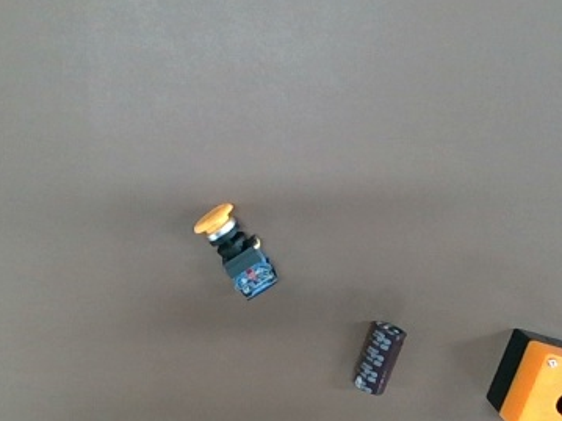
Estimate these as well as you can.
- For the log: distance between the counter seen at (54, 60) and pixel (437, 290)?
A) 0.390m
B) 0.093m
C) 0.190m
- A)
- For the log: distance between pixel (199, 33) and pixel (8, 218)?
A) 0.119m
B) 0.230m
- B)
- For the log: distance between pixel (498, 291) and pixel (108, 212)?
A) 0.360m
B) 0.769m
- A)
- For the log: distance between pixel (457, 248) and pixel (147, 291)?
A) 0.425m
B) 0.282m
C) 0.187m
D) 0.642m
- B)
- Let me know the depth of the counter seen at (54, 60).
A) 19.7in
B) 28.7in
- A)
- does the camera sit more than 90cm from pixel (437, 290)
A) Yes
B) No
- B)
